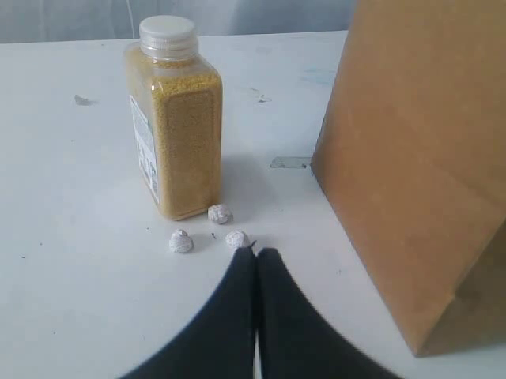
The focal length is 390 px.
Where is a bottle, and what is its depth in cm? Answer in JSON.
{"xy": [175, 118], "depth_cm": 27.2}
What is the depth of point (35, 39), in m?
0.671
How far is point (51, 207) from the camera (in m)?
0.336
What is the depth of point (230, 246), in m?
0.311
